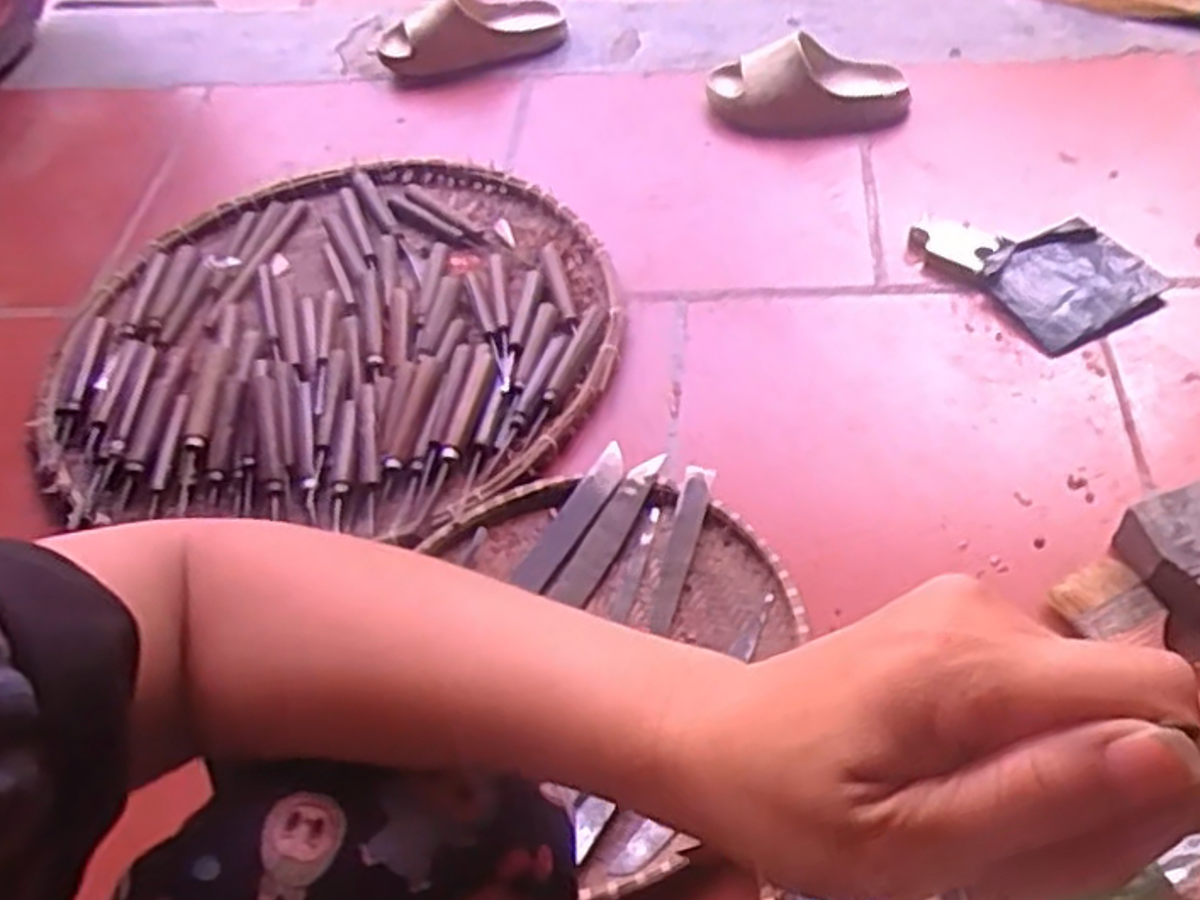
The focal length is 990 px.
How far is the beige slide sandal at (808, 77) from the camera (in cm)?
117.0
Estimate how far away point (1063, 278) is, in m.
0.981
